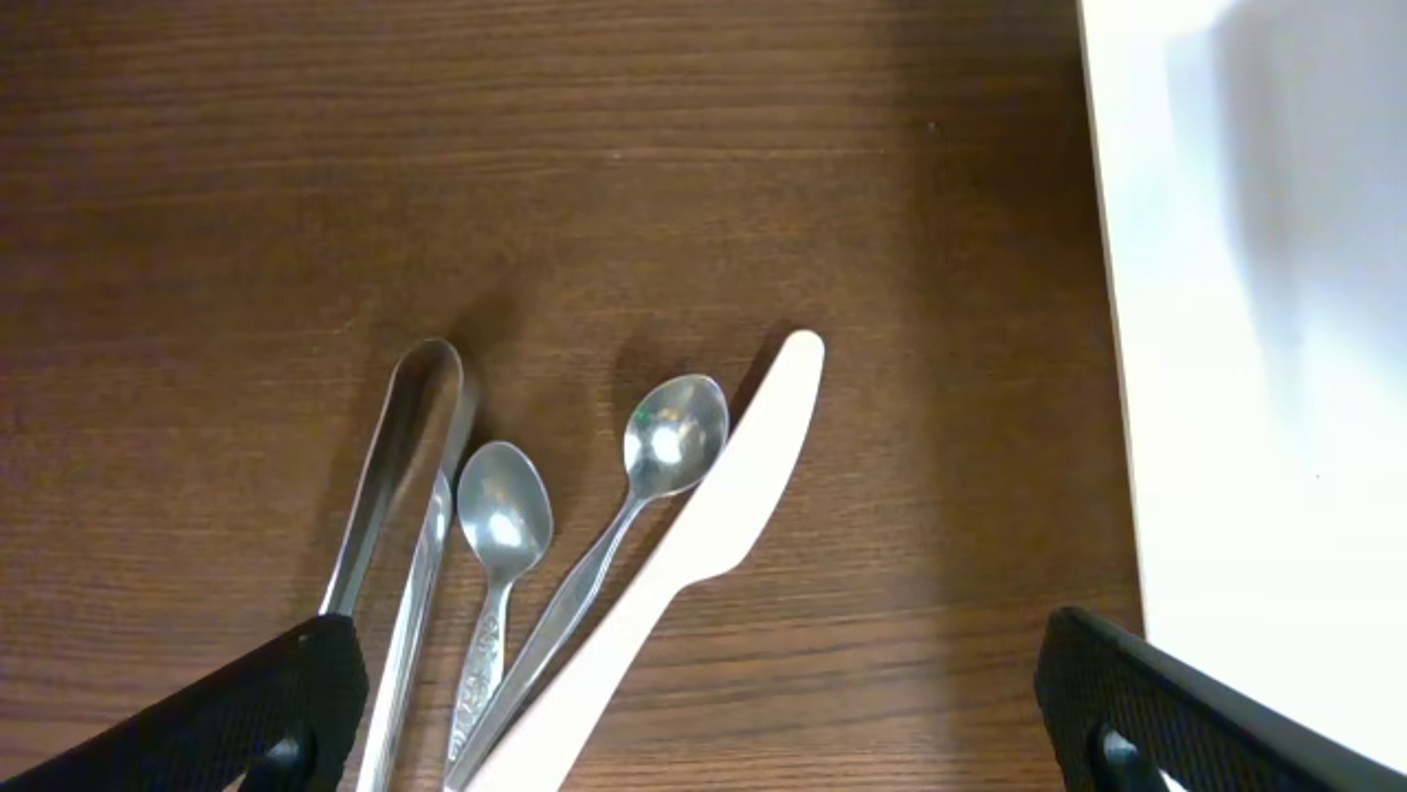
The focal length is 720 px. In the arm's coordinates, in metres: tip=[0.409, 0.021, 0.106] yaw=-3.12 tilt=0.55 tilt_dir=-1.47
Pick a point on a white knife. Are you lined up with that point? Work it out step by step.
White knife: at (711, 537)
Spot straight below the gripper: (719, 551)
Offset right in the picture ≈ -0.003 m
Offset up in the picture ≈ 0.004 m
Picture right, in the arm's axes = (cos(yaw), sin(yaw)) = (cos(-3.12), sin(-3.12)) = (-1.000, -0.022)
Picture up, in the arm's axes = (-sin(yaw), cos(yaw)) = (0.022, -1.000)
Move = offset right * picture right + offset up * picture up = -0.003 * (-1.000, -0.022) + 0.004 * (0.022, -1.000) = (0.003, -0.004) m
Goal = tip + move = (0.409, 0.021) + (0.003, -0.004) = (0.412, 0.017) m
Distance to move = sqrt(0.003^2 + (-0.004)^2) = 0.005 m
Lined up (within 0.02 m)? 0.005 < 0.02, so yes
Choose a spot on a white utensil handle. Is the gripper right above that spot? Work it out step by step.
White utensil handle: at (535, 755)
Spot straight below the gripper: (719, 551)
Offset right in the picture ≈ -0.052 m
Offset up in the picture ≈ -0.058 m
Picture right, in the arm's axes = (cos(yaw), sin(yaw)) = (cos(-3.12), sin(-3.12)) = (-1.000, -0.022)
Picture up, in the arm's axes = (-sin(yaw), cos(yaw)) = (0.022, -1.000)
Move = offset right * picture right + offset up * picture up = -0.052 * (-1.000, -0.022) + (-0.058) * (0.022, -1.000) = (0.051, 0.059) m
Goal = tip + move = (0.409, 0.021) + (0.051, 0.059) = (0.460, 0.080) m
Distance to move = sqrt(0.051^2 + 0.059^2) = 0.078 m
Lined up (within 0.02 m)? 0.078 >= 0.02, so no
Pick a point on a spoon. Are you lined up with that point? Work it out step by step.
Spoon: at (500, 498)
Spot straight below the gripper: (719, 551)
Offset right in the picture ≈ -0.060 m
Offset up in the picture ≈ 0.016 m
Picture right, in the arm's axes = (cos(yaw), sin(yaw)) = (cos(-3.12), sin(-3.12)) = (-1.000, -0.022)
Picture up, in the arm's axes = (-sin(yaw), cos(yaw)) = (0.022, -1.000)
Move = offset right * picture right + offset up * picture up = -0.060 * (-1.000, -0.022) + 0.016 * (0.022, -1.000) = (0.060, -0.015) m
Goal = tip + move = (0.409, 0.021) + (0.060, -0.015) = (0.469, 0.006) m
Distance to move = sqrt(0.060^2 + (-0.015)^2) = 0.062 m
Lined up (within 0.02 m)? 0.062 >= 0.02, so no
